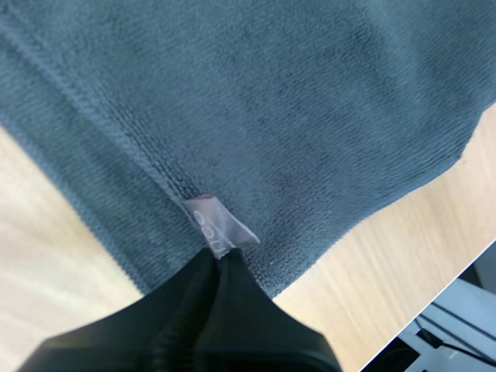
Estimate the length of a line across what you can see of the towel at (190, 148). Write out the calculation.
Actual size ≈ 20.7 cm
Endpoints: (24, 148), (463, 148)
Size in the image = 463 - 24 = 439 px
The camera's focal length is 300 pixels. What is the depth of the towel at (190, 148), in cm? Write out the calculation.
Depth = focal length × actual size / size in the image = 300 × 20.7 / 439 = 14.1 cm
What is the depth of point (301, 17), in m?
0.134
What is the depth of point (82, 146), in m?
0.113
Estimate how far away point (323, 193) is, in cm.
15.1
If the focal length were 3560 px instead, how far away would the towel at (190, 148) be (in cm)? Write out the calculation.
Depth = focal length × actual size / size in the image = 3560 × 20.7 / 439 = 167.9 cm
